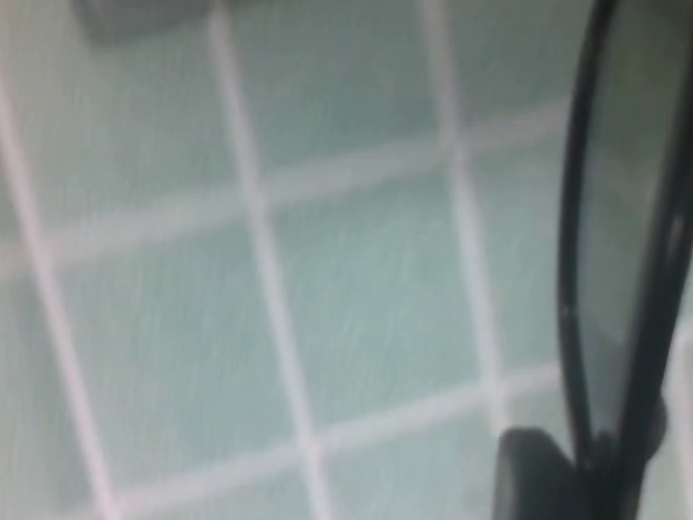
From where this photo was taken, how far away is the spot at pixel (15, 348)?
0.177 meters.
Find the depth of the spot at pixel (450, 188).
0.196 meters.
how far away is the spot at pixel (397, 365) from the camera in this shot
0.196 meters.
Guess how far the spot at pixel (297, 406) is from the lens.
0.191 meters.
The spot at pixel (150, 334) is less than 0.3 meters from camera, true? Return a boolean.
True
Could you estimate how far the spot at pixel (441, 0) is from the camera?
0.191 meters.
From where this photo was taken, how far away is the spot at pixel (543, 206)?
0.201 meters.
